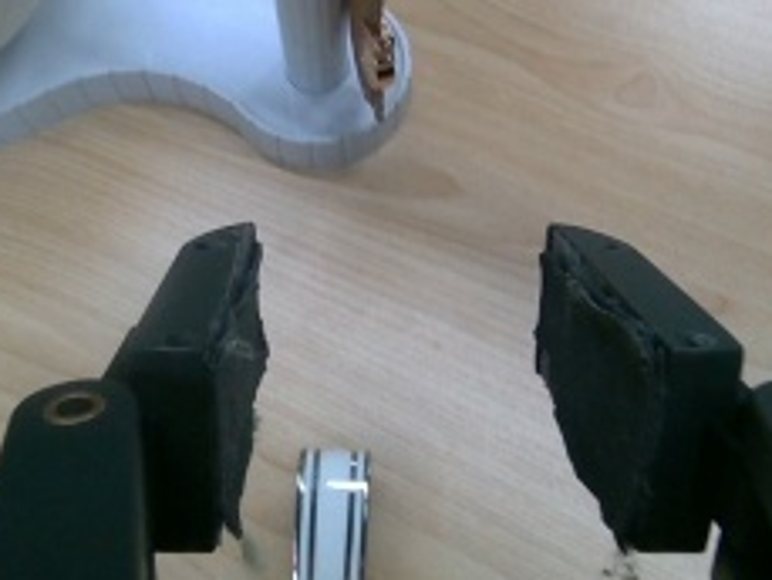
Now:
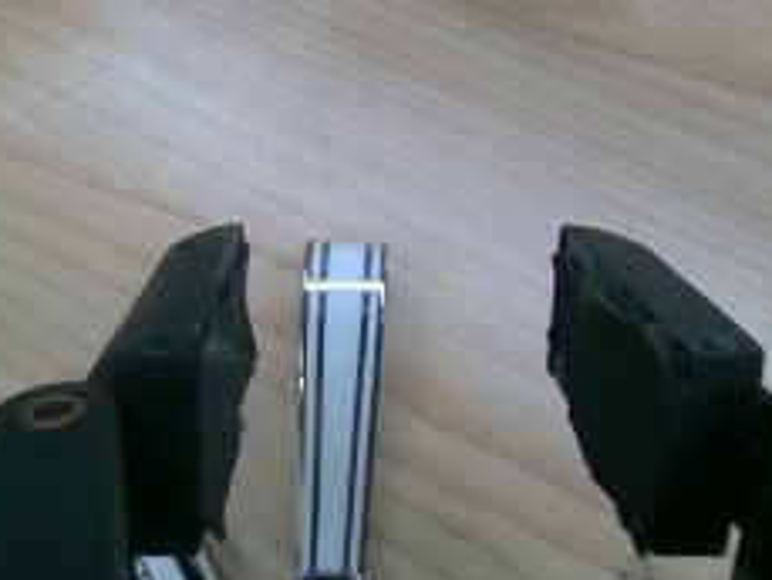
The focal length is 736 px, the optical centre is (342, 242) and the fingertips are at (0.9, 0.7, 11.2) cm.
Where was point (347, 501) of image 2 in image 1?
out of view
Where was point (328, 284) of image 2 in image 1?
[319, 484]
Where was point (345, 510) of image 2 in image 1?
out of view
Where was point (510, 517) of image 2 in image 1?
out of view
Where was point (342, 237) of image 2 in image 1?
[332, 440]
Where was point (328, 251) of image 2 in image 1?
[319, 457]
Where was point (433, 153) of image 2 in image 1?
[411, 365]
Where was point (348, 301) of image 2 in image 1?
[337, 499]
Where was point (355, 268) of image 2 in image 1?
[343, 470]
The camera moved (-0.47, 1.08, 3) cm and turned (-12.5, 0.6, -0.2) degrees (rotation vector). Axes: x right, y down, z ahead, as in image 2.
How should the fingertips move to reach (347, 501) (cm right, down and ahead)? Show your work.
Match in image 1: out of view, so can't triangulate
Estimated depth ~ 15.5 cm
Right of the camera = (x - centre x) * depth / focal length = (347 - 342) * 15.5 / 736 = 0.1 cm
Down from the camera = (y - centre y) * depth / focal length = (501 - 242) * 15.5 / 736 = 5.5 cm
From the fingertips = (right, down, depth) - fingertips = (0.1, 5.5, 15.5) - (0.9, 0.7, 11.2) = (-0.8, 4.8, 4.3) cm
Between the fingers? no
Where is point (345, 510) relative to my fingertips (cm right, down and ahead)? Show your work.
Match in image 1: out of view, so can't triangulate
Estimated depth ~ 15.5 cm
Right of the camera = (x - centre x) * depth / focal length = (345 - 342) * 15.5 / 736 = 0.1 cm
Down from the camera = (y - centre y) * depth / focal length = (510 - 242) * 15.5 / 736 = 5.6 cm
From the fingertips = (right, down, depth) - fingertips = (0.1, 5.6, 15.5) - (0.9, 0.7, 11.2) = (-0.8, 4.9, 4.3) cm
Between the fingers? no
